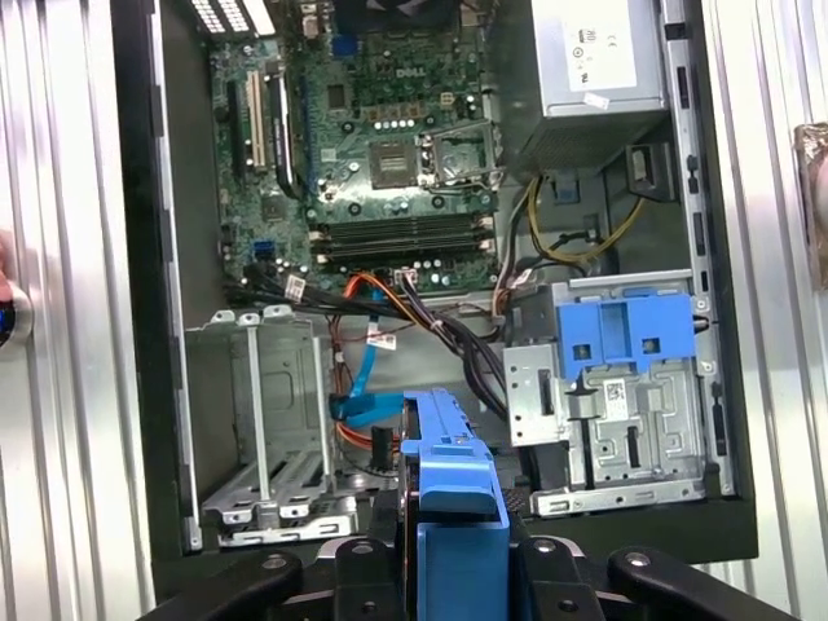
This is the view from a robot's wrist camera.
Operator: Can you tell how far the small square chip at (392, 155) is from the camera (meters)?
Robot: It's roughly 0.459m from the lens.
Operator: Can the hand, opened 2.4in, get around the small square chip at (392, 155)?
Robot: yes
